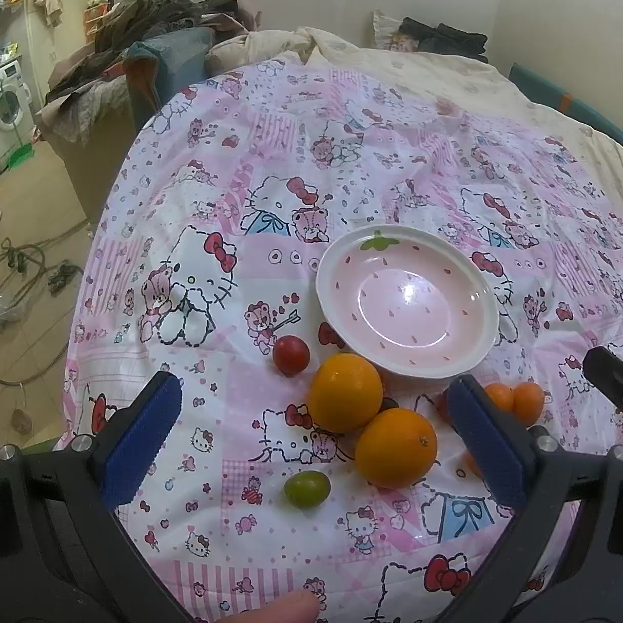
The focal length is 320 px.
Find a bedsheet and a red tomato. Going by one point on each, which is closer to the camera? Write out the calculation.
Bedsheet: at (264, 160), depth ≈ 46.1 cm
Red tomato: at (290, 353), depth ≈ 25.6 cm
Compare the depths: 25.6 < 46.1
Closer: red tomato
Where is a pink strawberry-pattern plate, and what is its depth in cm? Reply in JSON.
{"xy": [398, 292], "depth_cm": 34.0}
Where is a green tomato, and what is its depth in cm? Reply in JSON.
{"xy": [307, 489], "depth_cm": 18.1}
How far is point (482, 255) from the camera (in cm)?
37.3
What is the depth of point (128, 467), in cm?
6.2
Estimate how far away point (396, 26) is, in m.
1.147
